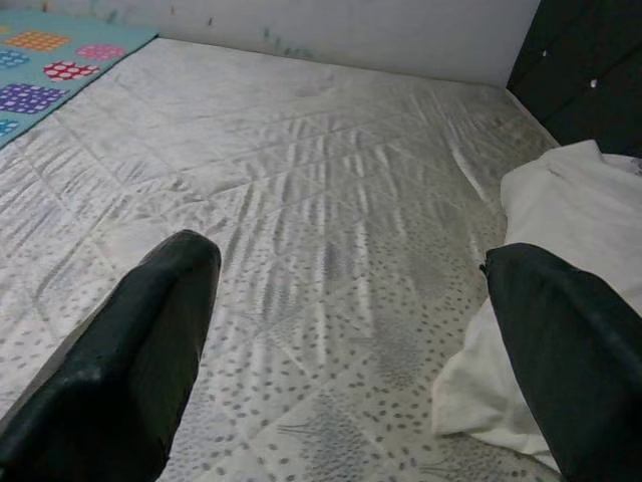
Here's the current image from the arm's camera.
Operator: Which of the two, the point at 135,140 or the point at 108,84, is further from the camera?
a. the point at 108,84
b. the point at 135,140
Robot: a
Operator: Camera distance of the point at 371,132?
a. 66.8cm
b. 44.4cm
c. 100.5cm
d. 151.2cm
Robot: c
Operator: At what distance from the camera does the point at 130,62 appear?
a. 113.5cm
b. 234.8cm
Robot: a
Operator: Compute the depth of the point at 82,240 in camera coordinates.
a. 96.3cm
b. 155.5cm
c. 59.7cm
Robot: c
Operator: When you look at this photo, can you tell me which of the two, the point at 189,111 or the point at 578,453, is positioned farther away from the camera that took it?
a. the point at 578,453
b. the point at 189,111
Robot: b
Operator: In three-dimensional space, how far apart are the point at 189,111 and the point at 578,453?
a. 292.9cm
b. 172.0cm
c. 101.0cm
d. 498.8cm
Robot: c
